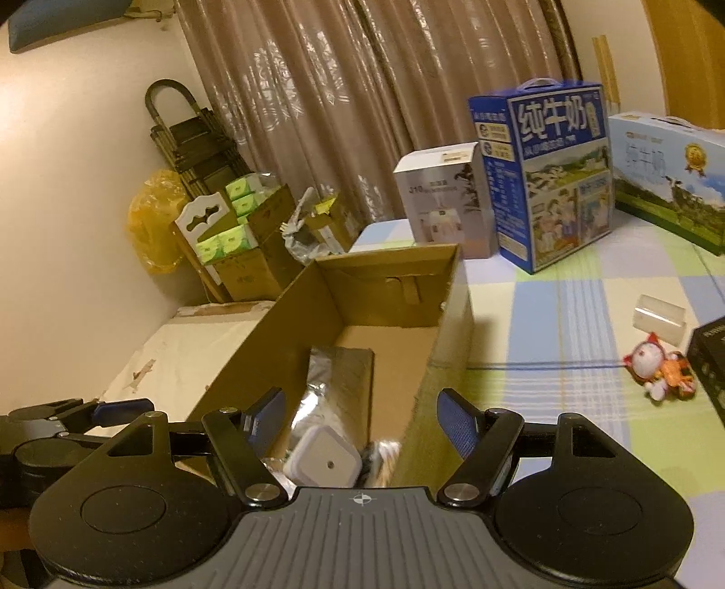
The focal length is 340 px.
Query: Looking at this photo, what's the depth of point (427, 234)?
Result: Estimated at 57.9 cm.
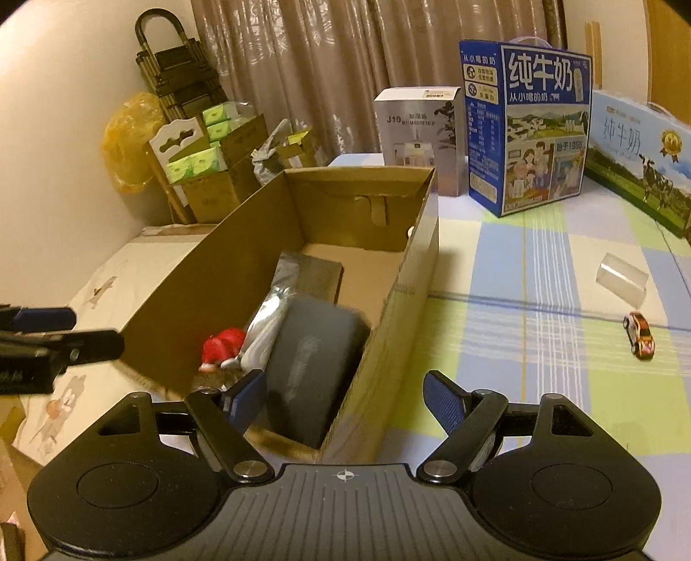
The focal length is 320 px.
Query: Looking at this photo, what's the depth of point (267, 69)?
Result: Estimated at 139.8 cm.
